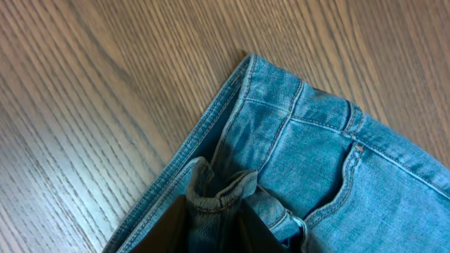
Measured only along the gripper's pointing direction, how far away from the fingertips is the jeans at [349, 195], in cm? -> 6.9 cm
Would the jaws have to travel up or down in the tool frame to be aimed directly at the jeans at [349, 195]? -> down
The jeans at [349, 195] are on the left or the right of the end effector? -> right
